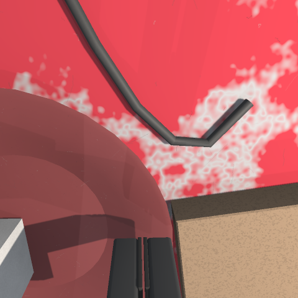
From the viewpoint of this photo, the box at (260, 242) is 13 cm away.
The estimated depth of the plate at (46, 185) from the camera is 13 cm.
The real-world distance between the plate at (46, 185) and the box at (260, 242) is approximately 12 cm.
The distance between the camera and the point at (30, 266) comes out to 15 cm.
